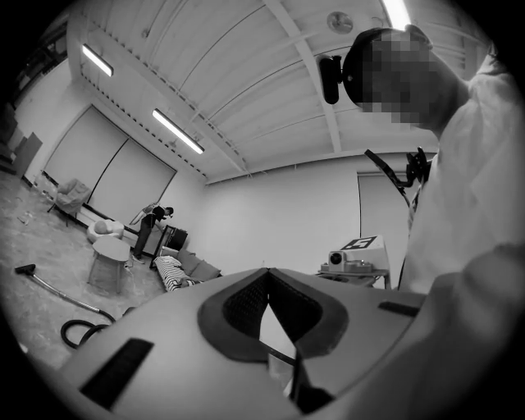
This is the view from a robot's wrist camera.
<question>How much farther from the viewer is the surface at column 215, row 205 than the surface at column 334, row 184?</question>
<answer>roughly 1.40 meters</answer>
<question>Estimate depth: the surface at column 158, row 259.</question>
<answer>roughly 1.94 meters</answer>
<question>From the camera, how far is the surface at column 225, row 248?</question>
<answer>roughly 2.09 meters</answer>
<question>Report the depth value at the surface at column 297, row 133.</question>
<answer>roughly 1.71 meters</answer>
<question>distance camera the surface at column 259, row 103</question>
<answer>roughly 1.42 meters</answer>
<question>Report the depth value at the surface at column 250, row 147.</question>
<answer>roughly 2.26 meters</answer>
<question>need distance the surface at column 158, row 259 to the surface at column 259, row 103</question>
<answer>roughly 3.26 meters</answer>
